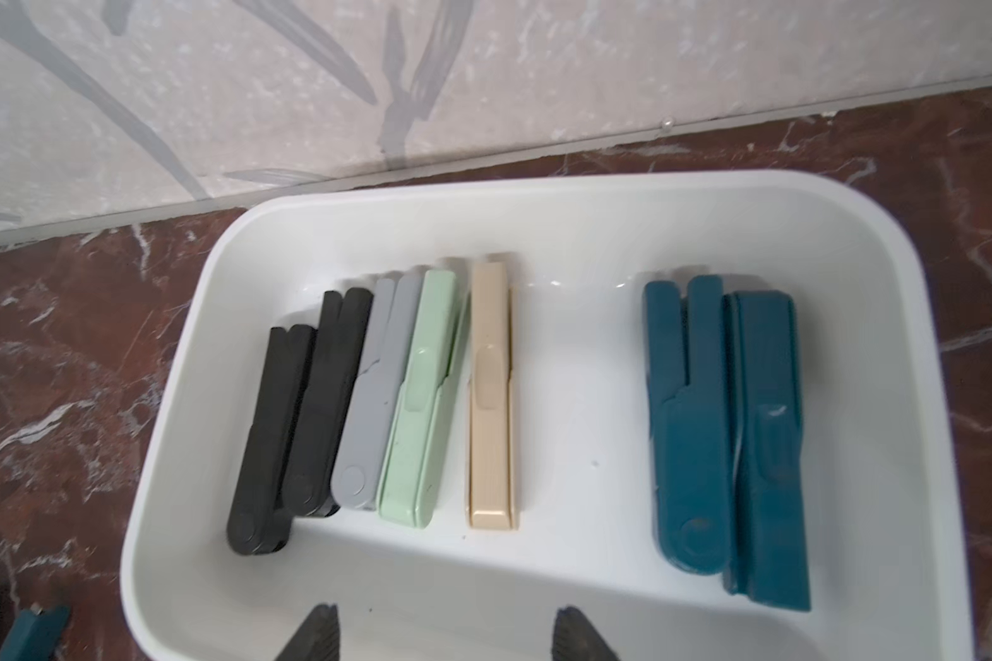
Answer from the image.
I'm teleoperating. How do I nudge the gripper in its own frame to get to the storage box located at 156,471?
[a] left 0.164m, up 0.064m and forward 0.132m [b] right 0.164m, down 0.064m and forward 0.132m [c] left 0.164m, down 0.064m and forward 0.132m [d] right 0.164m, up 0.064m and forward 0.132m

[c] left 0.164m, down 0.064m and forward 0.132m

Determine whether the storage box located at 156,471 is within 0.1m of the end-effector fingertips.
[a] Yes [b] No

[b] No

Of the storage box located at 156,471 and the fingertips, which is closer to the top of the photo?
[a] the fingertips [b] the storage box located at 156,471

[b] the storage box located at 156,471

